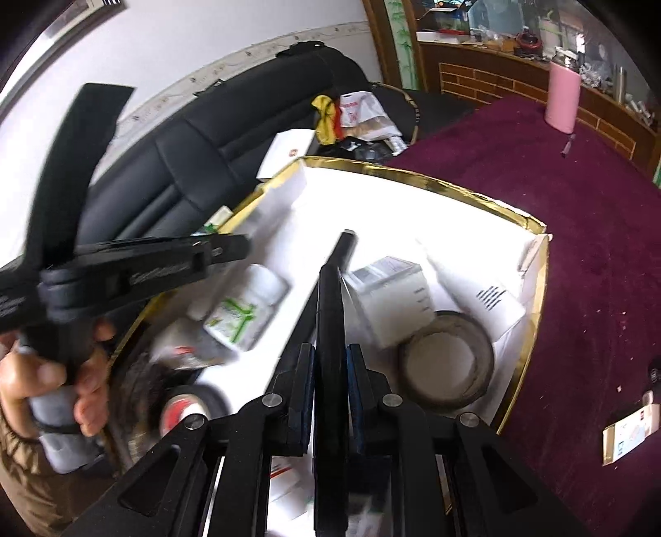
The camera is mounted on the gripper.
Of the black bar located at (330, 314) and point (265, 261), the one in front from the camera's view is the black bar located at (330, 314).
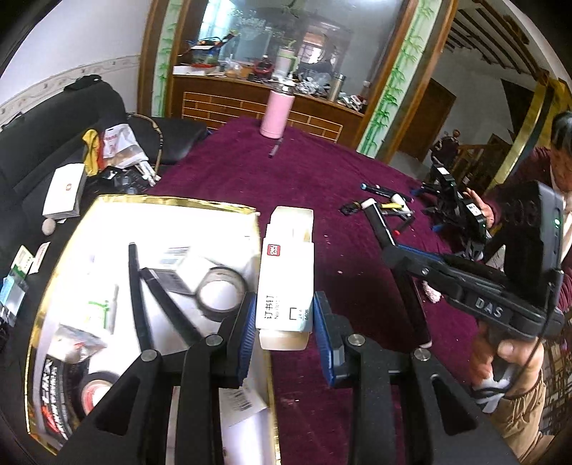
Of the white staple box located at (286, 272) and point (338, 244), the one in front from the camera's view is the white staple box located at (286, 272).
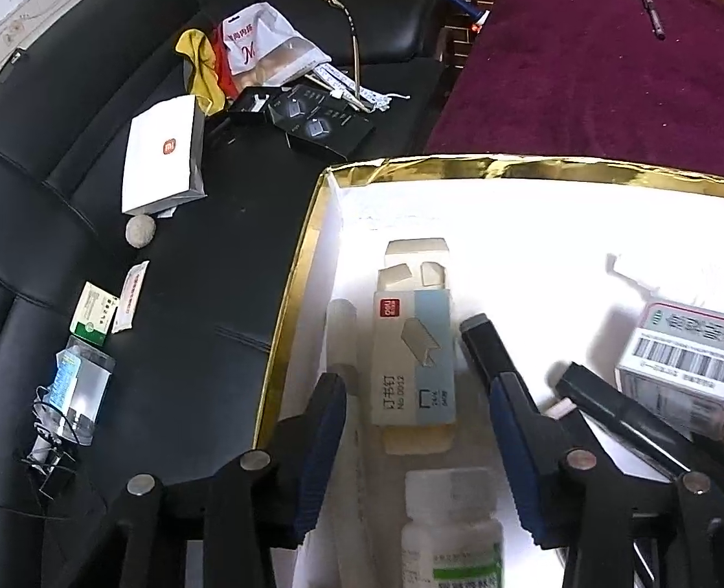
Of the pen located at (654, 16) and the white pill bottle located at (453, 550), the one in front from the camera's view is the white pill bottle.
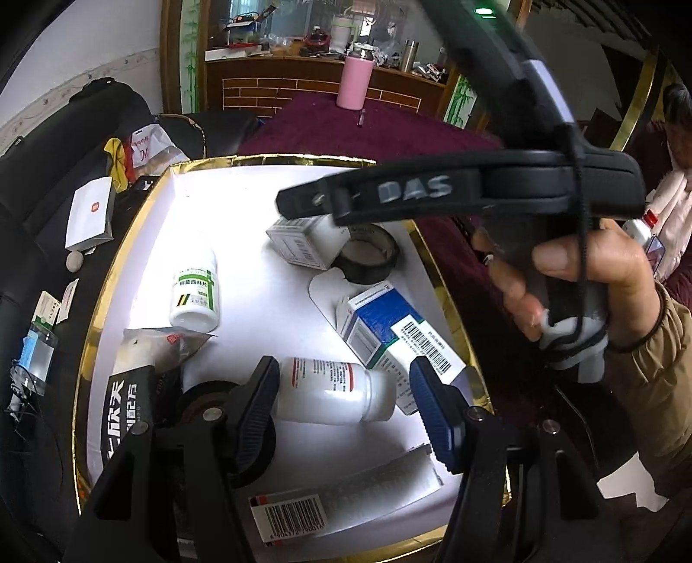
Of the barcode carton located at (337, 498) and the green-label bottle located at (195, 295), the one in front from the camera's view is the barcode carton.
